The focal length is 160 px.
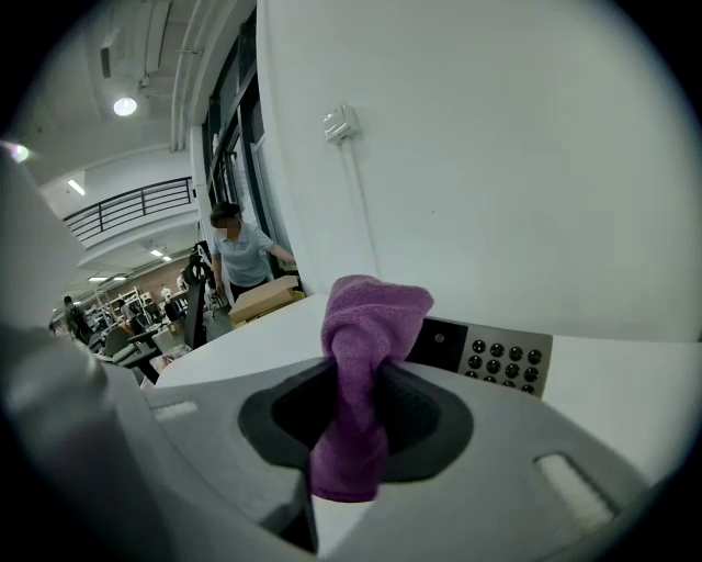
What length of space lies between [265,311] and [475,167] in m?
0.741

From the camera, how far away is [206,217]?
2754 mm

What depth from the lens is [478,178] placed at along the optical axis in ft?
0.742

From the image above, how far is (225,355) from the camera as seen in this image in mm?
339

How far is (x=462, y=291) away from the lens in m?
0.314

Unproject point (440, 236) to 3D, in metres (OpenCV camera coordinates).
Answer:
(0.181, -0.086, 0.312)

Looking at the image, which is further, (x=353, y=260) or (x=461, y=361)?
(x=353, y=260)

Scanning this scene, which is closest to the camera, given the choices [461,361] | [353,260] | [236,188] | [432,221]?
[461,361]

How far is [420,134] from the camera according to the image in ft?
0.843

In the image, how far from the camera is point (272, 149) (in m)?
0.531

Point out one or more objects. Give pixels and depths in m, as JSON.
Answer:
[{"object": "purple cloth", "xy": [366, 329], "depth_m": 0.095}]

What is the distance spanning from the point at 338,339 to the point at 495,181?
348mm

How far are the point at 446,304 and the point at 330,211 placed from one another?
40.9 centimetres

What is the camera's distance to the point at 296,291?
0.659 m

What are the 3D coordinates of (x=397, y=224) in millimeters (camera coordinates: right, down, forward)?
(105, -125, 367)

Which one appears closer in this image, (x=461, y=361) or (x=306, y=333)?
(x=461, y=361)

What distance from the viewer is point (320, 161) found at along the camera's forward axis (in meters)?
0.437

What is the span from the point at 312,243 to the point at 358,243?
0.205 metres
